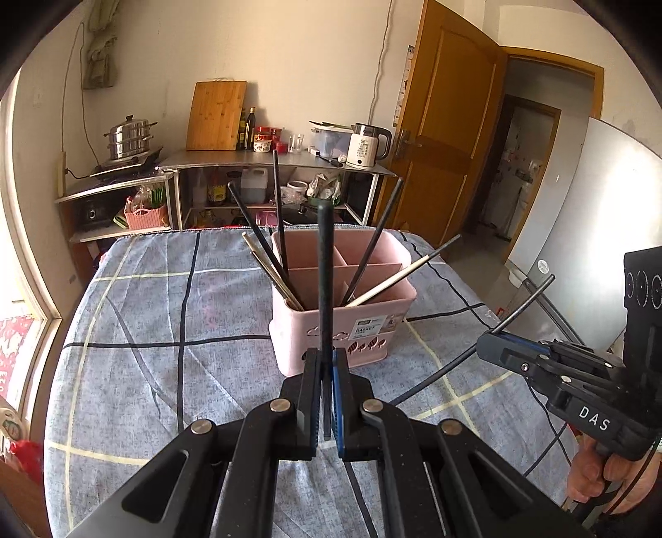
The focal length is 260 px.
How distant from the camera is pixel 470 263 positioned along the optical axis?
2.285m

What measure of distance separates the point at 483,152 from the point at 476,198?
1.502 metres

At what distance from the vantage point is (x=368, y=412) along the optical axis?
0.076 metres

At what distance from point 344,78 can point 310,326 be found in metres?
1.669

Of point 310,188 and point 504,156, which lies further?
point 504,156

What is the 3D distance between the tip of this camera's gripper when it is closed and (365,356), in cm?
20.3

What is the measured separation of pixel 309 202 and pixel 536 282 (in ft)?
4.304

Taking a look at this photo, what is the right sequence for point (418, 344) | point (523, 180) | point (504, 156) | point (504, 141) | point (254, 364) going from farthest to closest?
point (523, 180) → point (504, 156) → point (504, 141) → point (418, 344) → point (254, 364)

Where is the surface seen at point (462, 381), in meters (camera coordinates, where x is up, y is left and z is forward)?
(-0.132, -0.193, 0.314)

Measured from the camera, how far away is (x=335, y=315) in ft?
0.795

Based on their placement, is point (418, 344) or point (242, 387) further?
point (418, 344)

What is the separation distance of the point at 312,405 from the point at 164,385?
0.826 feet

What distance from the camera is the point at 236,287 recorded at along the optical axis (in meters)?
0.387

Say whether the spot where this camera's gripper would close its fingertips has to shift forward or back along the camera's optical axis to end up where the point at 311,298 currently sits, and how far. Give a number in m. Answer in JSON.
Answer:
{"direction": "forward", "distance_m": 0.141}

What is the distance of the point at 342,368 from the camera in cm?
10.2

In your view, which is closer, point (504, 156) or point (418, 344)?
point (418, 344)

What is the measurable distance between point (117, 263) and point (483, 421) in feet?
2.225

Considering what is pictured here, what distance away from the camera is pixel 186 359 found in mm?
272

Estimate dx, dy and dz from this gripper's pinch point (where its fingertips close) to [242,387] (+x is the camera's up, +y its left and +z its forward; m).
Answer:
(-0.076, 0.097, 0.132)

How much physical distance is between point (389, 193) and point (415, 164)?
0.853 feet

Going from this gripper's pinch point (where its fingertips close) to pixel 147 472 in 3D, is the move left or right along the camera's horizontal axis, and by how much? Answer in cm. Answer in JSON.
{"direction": "left", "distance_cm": 4.9}

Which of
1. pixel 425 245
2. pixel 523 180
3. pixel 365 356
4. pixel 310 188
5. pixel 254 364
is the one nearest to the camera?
pixel 254 364

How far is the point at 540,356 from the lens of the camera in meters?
0.109

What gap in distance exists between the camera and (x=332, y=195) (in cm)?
156.3

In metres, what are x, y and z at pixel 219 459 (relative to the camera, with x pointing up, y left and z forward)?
(-0.052, 0.034, 0.060)

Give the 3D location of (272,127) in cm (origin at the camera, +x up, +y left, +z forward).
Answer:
(99.1, 34.1, 130.3)

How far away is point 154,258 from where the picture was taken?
406 millimetres
